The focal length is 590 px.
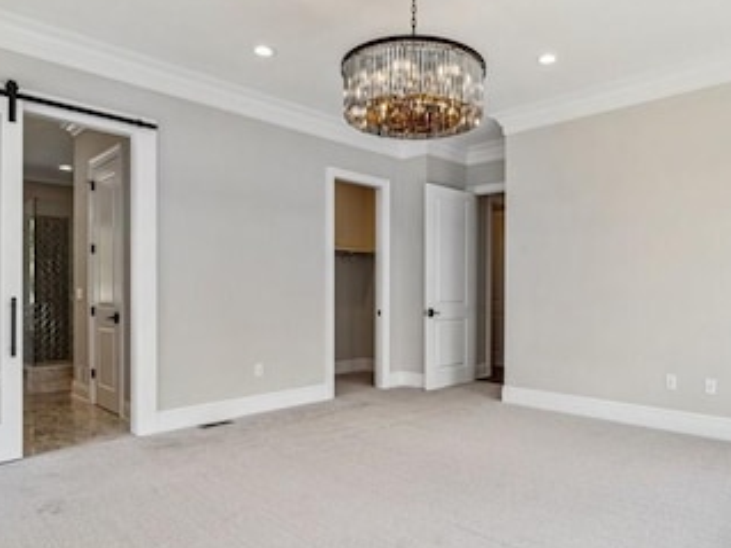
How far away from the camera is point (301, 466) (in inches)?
141

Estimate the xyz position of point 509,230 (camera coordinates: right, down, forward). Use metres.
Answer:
(1.38, -0.40, 5.41)

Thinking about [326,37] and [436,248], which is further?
[436,248]

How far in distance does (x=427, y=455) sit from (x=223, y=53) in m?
3.08

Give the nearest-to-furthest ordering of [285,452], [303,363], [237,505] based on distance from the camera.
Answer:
1. [237,505]
2. [285,452]
3. [303,363]

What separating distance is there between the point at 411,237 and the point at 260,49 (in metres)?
2.79

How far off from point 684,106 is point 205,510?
13.8 feet

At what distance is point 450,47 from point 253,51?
182cm

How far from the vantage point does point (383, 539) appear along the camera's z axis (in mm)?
2502

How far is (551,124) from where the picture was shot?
511 cm

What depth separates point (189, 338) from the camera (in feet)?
15.6

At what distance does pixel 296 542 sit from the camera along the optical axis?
2.52 metres

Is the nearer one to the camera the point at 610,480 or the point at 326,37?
the point at 610,480

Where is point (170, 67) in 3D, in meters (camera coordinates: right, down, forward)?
(-1.40, -1.51, 4.60)

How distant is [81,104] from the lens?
428cm

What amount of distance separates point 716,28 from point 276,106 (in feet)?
11.2

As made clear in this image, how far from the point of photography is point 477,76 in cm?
307

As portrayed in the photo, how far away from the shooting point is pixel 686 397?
13.7 ft

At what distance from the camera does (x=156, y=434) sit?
4.45m

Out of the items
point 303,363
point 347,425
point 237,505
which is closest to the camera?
point 237,505

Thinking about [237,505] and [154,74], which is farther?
[154,74]

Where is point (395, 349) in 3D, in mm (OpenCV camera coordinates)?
(359, 830, 6360)

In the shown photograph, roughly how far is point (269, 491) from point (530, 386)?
9.43 feet
